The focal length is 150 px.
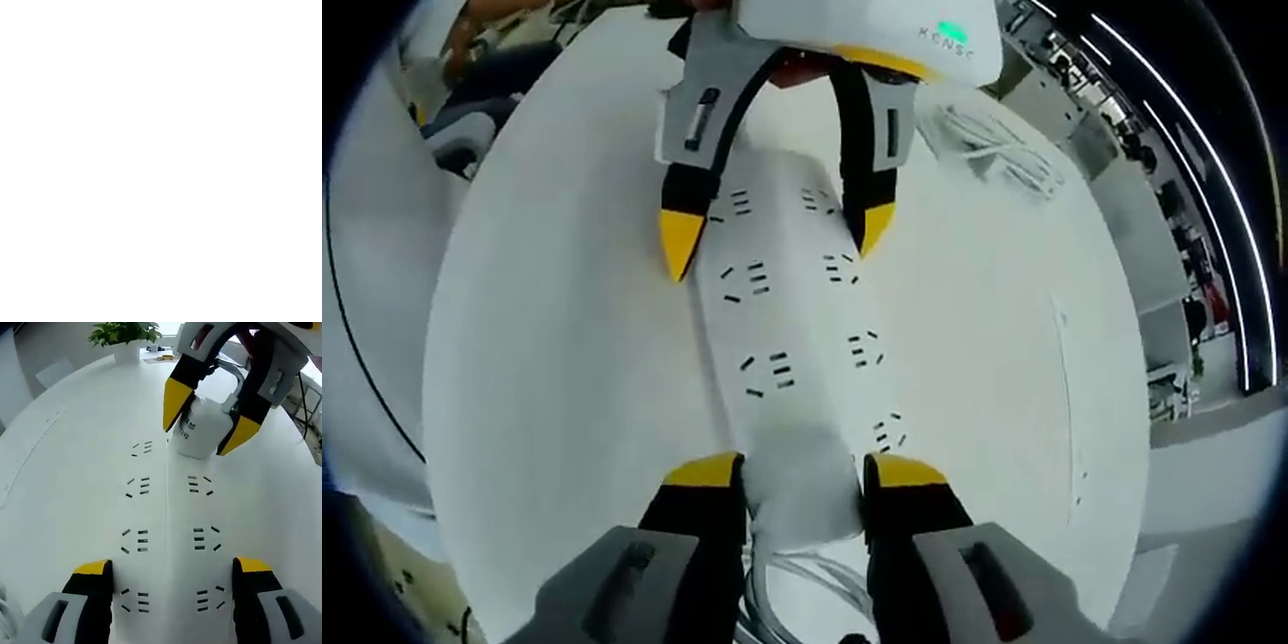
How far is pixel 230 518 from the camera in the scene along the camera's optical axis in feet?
0.424

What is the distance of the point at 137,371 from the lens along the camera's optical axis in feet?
1.335

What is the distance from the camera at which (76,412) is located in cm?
27.6

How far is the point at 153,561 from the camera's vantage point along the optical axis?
87mm

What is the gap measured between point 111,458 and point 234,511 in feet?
0.508

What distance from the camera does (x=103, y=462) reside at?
0.178 metres

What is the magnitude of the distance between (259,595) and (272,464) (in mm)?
176

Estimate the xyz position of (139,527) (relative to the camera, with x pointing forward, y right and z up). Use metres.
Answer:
(0.101, -0.015, -0.031)

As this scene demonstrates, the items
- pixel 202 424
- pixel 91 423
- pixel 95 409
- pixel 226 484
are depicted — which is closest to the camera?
pixel 202 424

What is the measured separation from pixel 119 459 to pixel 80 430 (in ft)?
0.413

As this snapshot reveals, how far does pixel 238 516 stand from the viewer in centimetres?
12.9

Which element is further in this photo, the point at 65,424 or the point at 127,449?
the point at 65,424

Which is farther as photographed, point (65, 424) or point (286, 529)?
point (65, 424)

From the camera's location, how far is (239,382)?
84mm

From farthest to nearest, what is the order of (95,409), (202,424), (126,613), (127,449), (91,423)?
1. (95,409)
2. (91,423)
3. (127,449)
4. (202,424)
5. (126,613)

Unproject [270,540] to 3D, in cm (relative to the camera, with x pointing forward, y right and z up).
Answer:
(11.1, 10.9, -5.6)

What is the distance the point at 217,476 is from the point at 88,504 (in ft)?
0.472

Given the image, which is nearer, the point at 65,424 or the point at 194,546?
the point at 194,546

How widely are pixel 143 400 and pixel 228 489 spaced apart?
0.751 feet

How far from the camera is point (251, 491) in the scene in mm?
142

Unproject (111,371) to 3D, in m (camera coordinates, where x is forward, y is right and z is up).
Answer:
(0.475, -0.214, 0.477)

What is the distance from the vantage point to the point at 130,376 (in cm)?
37.6

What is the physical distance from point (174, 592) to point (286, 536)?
0.133 m
